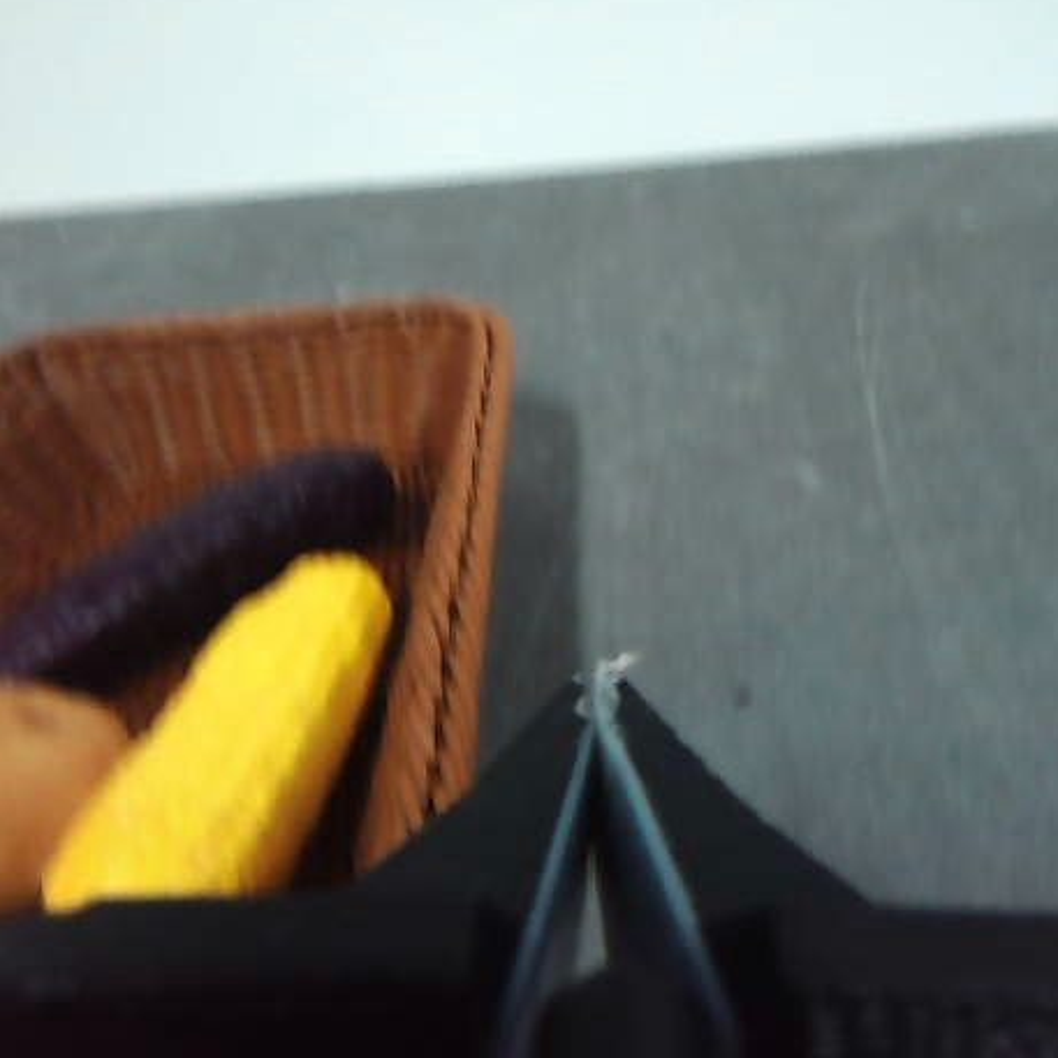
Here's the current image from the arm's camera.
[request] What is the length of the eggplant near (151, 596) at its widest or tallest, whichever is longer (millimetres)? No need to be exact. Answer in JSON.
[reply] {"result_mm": 124}
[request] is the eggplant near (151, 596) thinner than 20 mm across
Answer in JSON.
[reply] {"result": false}
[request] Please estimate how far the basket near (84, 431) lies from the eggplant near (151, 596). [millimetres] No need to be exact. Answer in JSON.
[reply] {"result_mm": 130}
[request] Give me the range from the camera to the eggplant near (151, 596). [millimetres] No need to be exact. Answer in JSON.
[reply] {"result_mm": 299}
